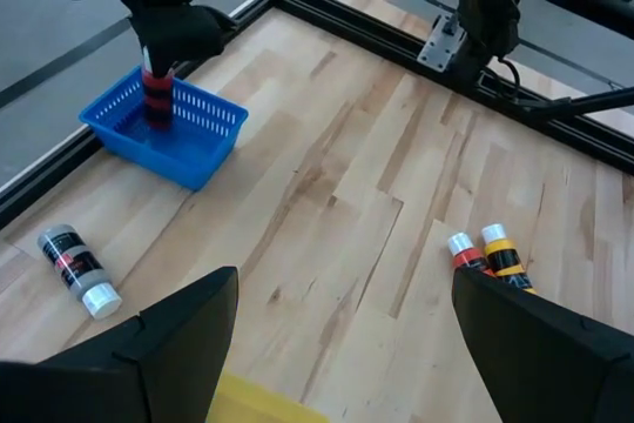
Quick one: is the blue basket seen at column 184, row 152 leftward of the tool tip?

yes

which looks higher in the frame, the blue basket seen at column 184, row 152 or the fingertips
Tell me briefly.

The blue basket seen at column 184, row 152 is higher in the frame.

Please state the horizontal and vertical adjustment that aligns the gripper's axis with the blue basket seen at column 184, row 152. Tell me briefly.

The gripper should go 17.5 cm left and 3.3 cm down.

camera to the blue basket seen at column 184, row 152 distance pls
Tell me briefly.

Estimated at 47.8 cm.

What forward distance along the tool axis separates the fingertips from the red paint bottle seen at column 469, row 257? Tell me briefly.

Approx. 30.1 cm.

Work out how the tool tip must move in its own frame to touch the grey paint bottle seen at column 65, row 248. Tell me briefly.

Shift 24.6 cm left, 9.5 cm down and 22.6 cm forward.

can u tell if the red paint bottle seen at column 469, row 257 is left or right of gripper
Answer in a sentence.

It's right for the red paint bottle seen at column 469, row 257.

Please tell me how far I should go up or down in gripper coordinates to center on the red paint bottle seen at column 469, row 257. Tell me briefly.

You'd move 14.1 cm down.

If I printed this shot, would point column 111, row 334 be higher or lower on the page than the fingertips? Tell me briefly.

Point column 111, row 334 is lower in the shot.

